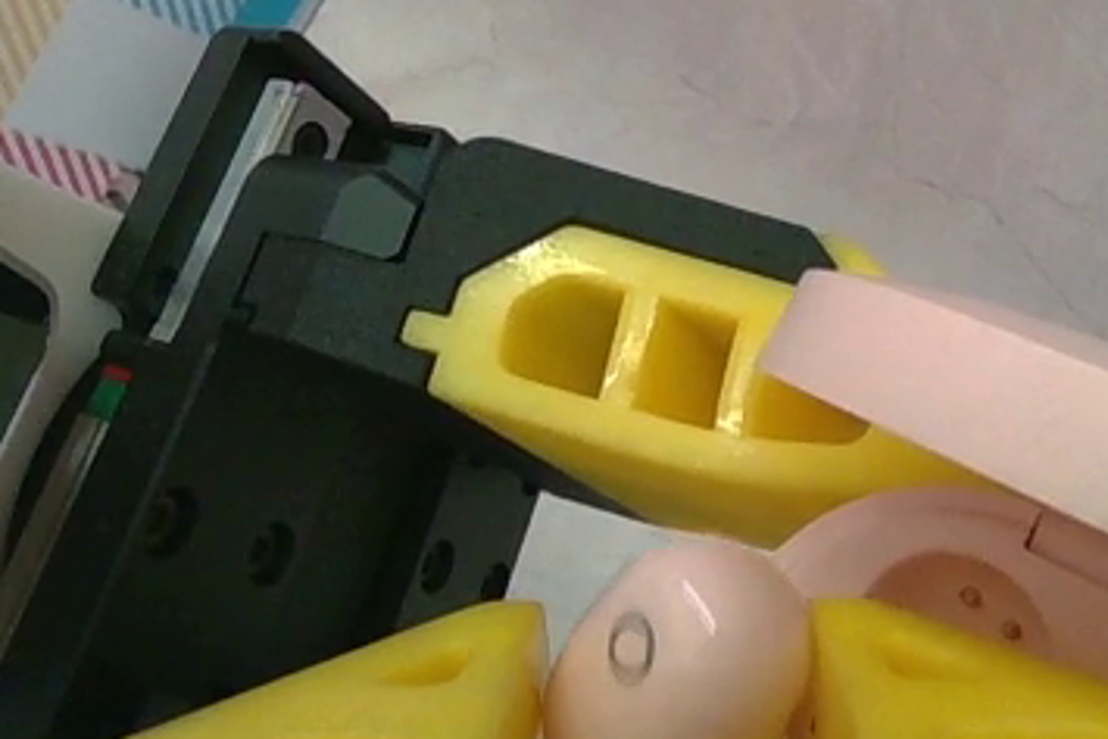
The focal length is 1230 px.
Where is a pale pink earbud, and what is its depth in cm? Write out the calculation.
Position in the image: (678, 681)
Edges: (547, 684), (798, 707)
Span in the image = sqrt((798 - 547)^2 + (707 - 684)^2) = 252 px
True span ≈ 1.7 cm
Distance from the camera = focal length * true span / span in the image = 1230 * 1.7 / 252 = 8.3 cm
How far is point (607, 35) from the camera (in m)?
0.52
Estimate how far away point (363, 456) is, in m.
0.14
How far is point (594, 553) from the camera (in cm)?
45.4
